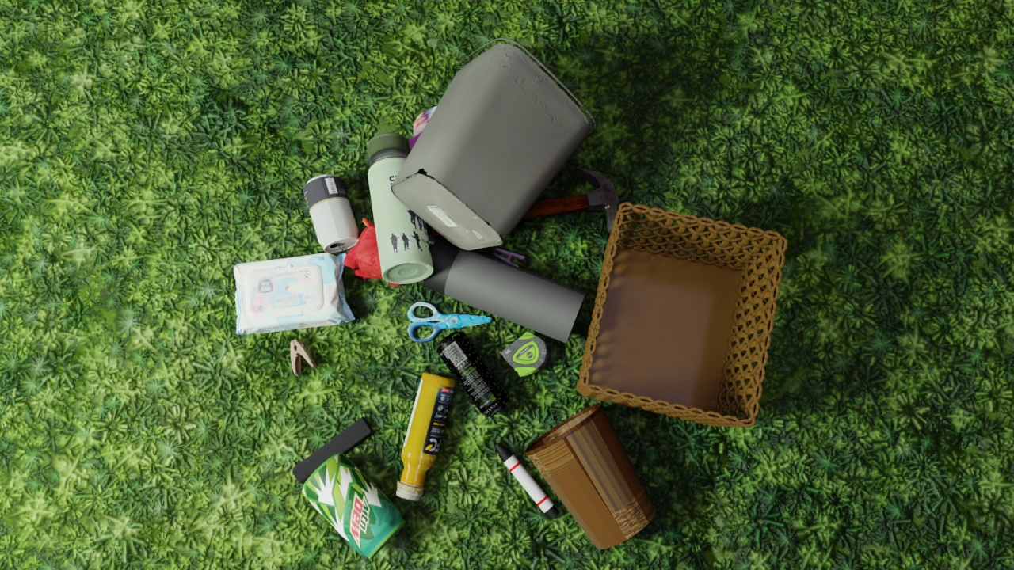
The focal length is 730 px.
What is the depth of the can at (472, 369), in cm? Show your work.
Edge pixels: (447, 336), (498, 411)
Physical size across the line of sight ~ 14.0 cm
Size in pixels = sqrt((498 - 447)**2 + (411 - 336)**2) = 91 px
Depth = focal length * physical size / size in pixels = 730 * 14.0 / 91 = 112.3 cm
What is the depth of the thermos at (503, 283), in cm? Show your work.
Edge pixels: (433, 262), (576, 319)
Physical size across the line of sight ~ 23.6 cm
Size in pixels = sqrt((576 - 433)**2 + (319 - 262)**2) = 154 px
Depth = focal length * physical size / size in pixels = 730 * 23.6 / 154 = 111.9 cm
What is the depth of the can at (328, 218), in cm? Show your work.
Edge pixels: (320, 175), (342, 252)
Physical size across the line of sight ~ 12.9 cm
Size in pixels = sqrt((342 - 320)**2 + (252 - 175)**2) = 80 px
Depth = focal length * physical size / size in pixels = 730 * 12.9 / 80 = 117.7 cm
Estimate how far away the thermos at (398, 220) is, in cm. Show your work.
Edge pixels: (385, 133), (409, 284)
Physical size across the line of sight ~ 23.0 cm
Size in pixels = sqrt((409 - 385)**2 + (284 - 133)**2) = 153 px
Depth = focal length * physical size / size in pixels = 730 * 23.0 / 153 = 109.7 cm
